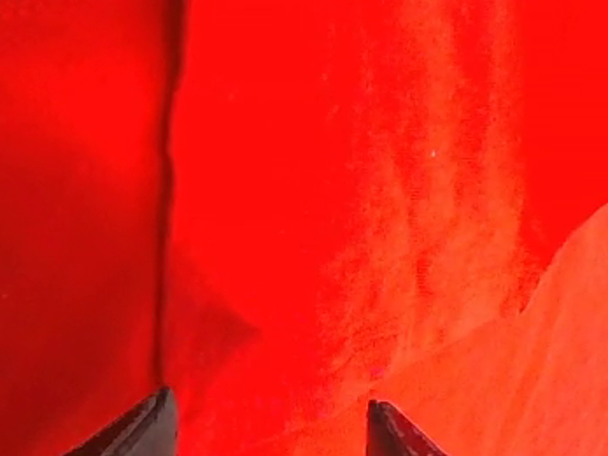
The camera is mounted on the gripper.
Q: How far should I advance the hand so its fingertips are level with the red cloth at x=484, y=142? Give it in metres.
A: 0.088
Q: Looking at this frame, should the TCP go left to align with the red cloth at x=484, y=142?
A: no
